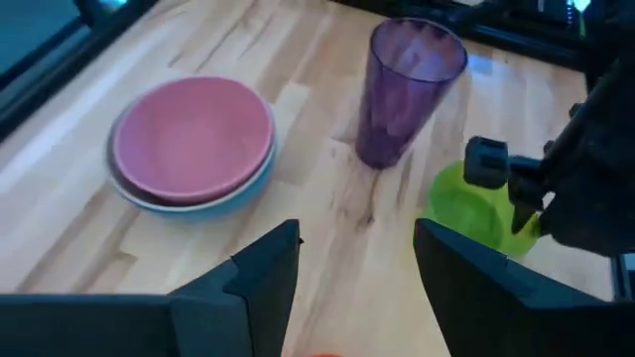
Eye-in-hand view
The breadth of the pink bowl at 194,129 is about 15.1 cm.
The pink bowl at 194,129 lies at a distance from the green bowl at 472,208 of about 34.0 cm.
